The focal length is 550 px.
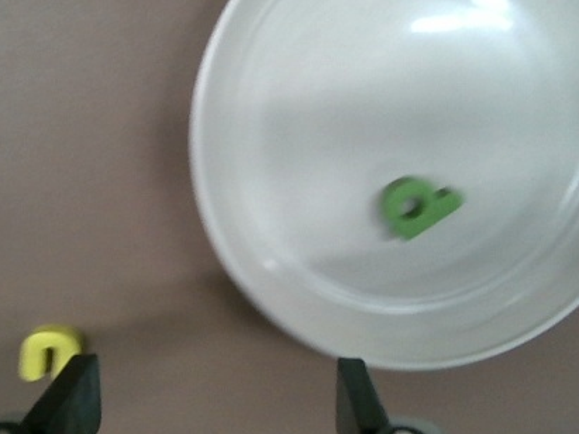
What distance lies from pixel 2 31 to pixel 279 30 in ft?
0.362

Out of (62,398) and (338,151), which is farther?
(338,151)

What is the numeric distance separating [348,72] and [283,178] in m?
0.052

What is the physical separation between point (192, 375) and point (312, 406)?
6.0 centimetres

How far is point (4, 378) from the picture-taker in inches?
9.58

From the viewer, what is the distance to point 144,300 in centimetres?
24.3

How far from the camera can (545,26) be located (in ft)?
0.753

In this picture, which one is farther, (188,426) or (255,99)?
(188,426)

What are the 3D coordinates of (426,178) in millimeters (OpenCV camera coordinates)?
(60, -17, 243)

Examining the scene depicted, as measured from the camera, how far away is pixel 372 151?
0.775 feet

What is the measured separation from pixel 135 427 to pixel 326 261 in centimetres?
12.1

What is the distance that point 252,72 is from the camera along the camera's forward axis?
215mm

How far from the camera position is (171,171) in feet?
0.754

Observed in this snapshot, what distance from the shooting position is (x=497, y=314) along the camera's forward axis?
25.5cm

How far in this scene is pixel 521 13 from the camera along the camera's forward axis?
228mm

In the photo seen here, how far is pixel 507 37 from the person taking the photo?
23.1 cm

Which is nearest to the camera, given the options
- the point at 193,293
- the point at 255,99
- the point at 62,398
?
the point at 62,398

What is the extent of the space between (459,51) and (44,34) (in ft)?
0.562

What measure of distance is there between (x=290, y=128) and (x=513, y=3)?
10.6 centimetres

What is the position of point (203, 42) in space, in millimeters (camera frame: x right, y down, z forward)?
(-35, -71, 218)

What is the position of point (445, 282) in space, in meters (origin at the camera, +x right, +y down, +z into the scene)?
(0.071, 0.030, 0.256)

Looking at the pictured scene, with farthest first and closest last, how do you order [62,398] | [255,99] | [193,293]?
[193,293] > [255,99] > [62,398]
